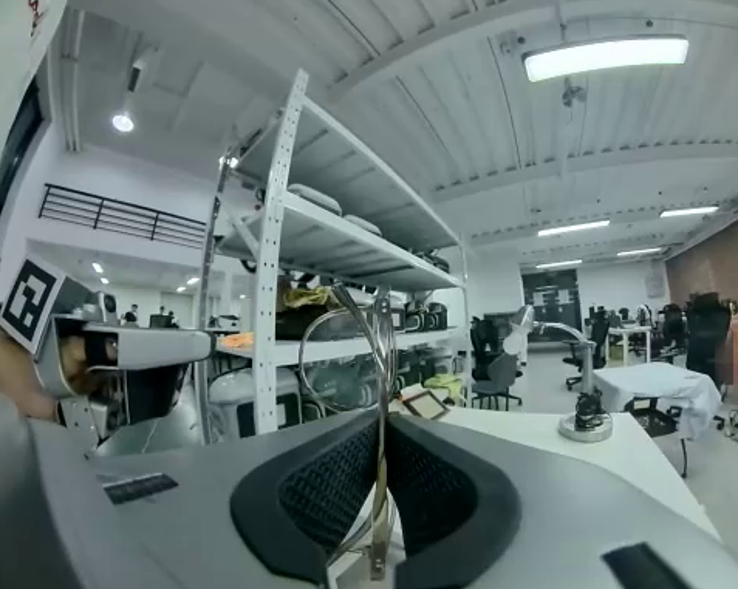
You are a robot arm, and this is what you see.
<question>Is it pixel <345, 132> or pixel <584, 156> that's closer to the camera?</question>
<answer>pixel <345, 132></answer>
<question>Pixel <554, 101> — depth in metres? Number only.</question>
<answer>1.31</answer>
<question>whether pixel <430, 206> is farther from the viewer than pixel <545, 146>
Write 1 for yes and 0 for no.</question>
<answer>1</answer>
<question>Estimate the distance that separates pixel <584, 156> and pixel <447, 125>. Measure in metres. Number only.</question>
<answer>1.70</answer>
